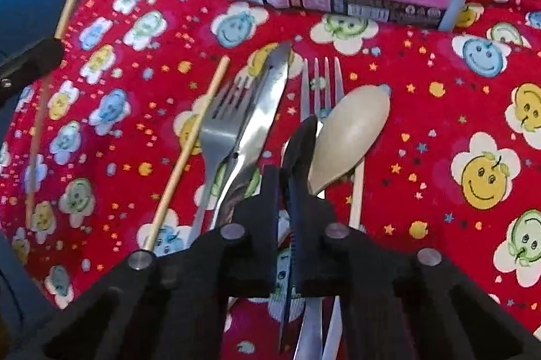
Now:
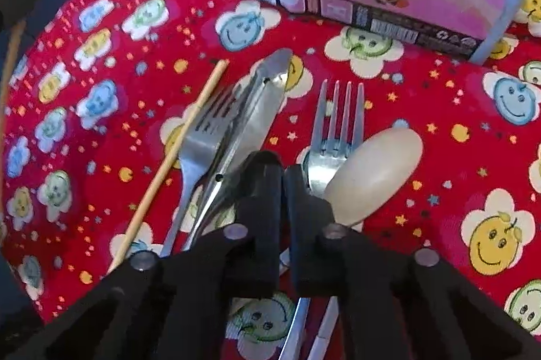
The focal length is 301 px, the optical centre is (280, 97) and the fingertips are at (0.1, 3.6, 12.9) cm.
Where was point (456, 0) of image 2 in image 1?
out of view
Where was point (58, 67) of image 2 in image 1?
[65, 85]
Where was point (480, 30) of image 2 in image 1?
[442, 0]
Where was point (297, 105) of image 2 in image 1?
[293, 84]
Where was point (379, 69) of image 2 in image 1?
[359, 45]
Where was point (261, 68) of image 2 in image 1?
[268, 59]
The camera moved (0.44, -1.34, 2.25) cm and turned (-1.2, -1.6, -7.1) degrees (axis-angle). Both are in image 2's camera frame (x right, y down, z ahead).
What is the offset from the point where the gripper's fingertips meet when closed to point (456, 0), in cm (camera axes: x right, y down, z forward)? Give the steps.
Same point in image 1: out of view, so can't triangulate
Depth by eye ≈ 11.5 cm
Right of the camera ≈ 8.0 cm
Down from the camera ≈ -4.5 cm
From the fingertips = (right, down, depth) - fingertips = (8.0, -4.5, 11.5) - (0.1, 3.6, 12.9) = (7.9, -8.1, -1.4) cm
Between the fingers? no
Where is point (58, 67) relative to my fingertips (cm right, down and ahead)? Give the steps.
Same point in image 1: (65, 85)
Lens distortion: too large to triangulate
Depth by eye ≈ 21.1 cm
Right of the camera ≈ -19.5 cm
Down from the camera ≈ -2.7 cm
From the fingertips = (right, down, depth) - fingertips = (-19.5, -2.7, 21.1) - (0.1, 3.6, 12.9) = (-19.6, -6.3, 8.2) cm
Between the fingers? no
